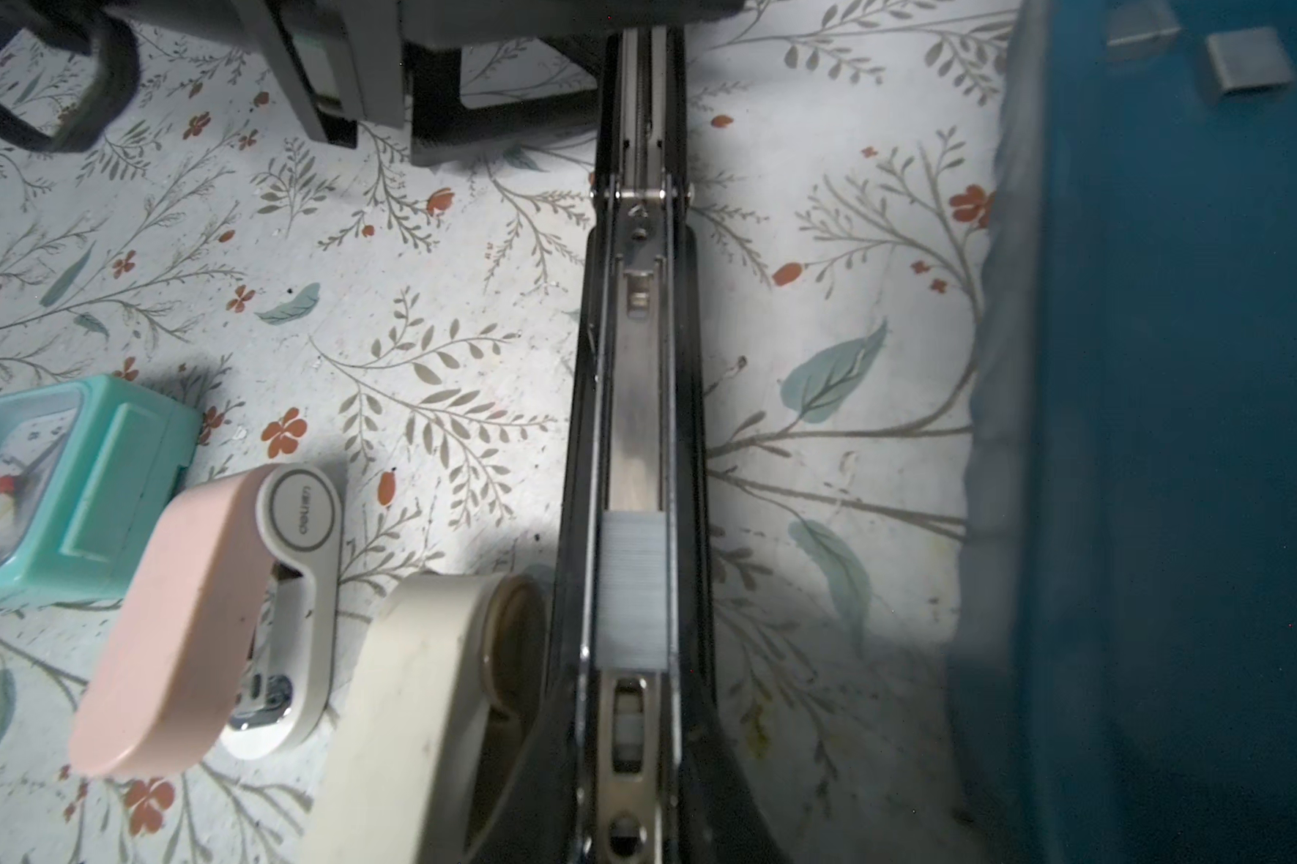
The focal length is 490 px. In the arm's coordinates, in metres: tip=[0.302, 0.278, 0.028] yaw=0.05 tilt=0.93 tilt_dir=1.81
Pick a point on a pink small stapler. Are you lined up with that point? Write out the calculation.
Pink small stapler: at (195, 617)
Going straight down, the gripper lands at: (643, 689)
Gap right in the picture ≈ -0.089 m
Gap up in the picture ≈ 0.014 m
Picture right, in the arm's axes = (cos(yaw), sin(yaw)) = (cos(0.05), sin(0.05)) = (0.999, 0.050)
Picture up, in the arm's axes = (-sin(yaw), cos(yaw)) = (-0.050, 0.999)
Move = gap right × picture right + gap up × picture up = -0.089 × (0.999, 0.050) + 0.014 × (-0.050, 0.999) = (-0.090, 0.010) m
Target = tip + move = (0.302, 0.278) + (-0.090, 0.010) = (0.212, 0.288) m
Length of the move = √((-0.090)² + 0.010²) = 0.091 m
Lined up (within 0.02 m)? 0.091 ≥ 0.02, so no
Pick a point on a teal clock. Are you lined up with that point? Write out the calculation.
Teal clock: at (50, 480)
Going straight down, the gripper lands at: (643, 689)
Gap right in the picture ≈ -0.164 m
Gap up in the picture ≈ 0.050 m
Picture right, in the arm's axes = (cos(yaw), sin(yaw)) = (cos(0.05), sin(0.05)) = (0.999, 0.050)
Picture up, in the arm's axes = (-sin(yaw), cos(yaw)) = (-0.050, 0.999)
Move = gap right × picture right + gap up × picture up = -0.164 × (0.999, 0.050) + 0.050 × (-0.050, 0.999) = (-0.166, 0.042) m
Target = tip + move = (0.302, 0.278) + (-0.166, 0.042) = (0.136, 0.320) m
Length of the move = √((-0.166)² + 0.042²) = 0.171 m
Lined up (within 0.02 m)? 0.171 ≥ 0.02, so no
